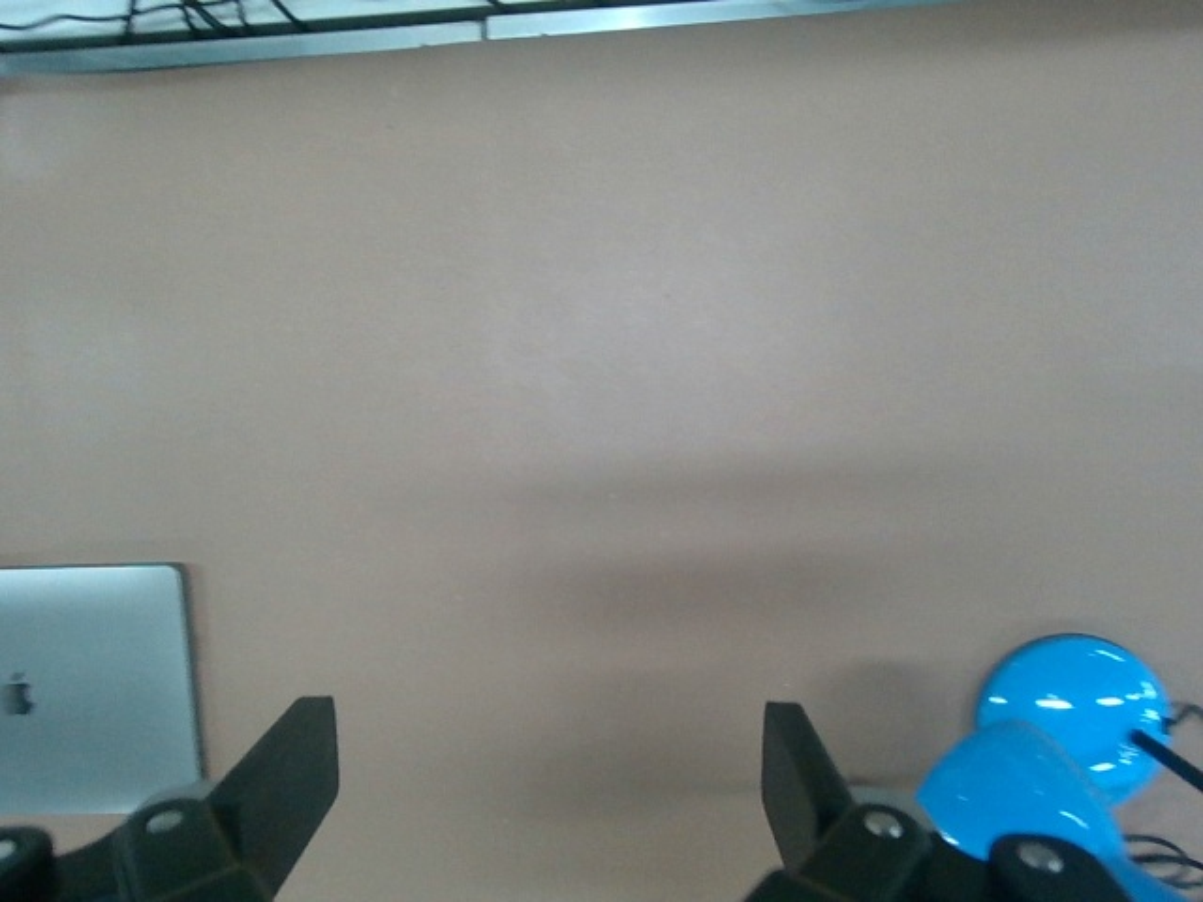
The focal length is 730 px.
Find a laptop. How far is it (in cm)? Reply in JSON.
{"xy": [98, 686], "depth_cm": 60.0}
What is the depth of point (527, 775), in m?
0.591
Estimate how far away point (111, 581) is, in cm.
58.9
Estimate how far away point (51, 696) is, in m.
0.604
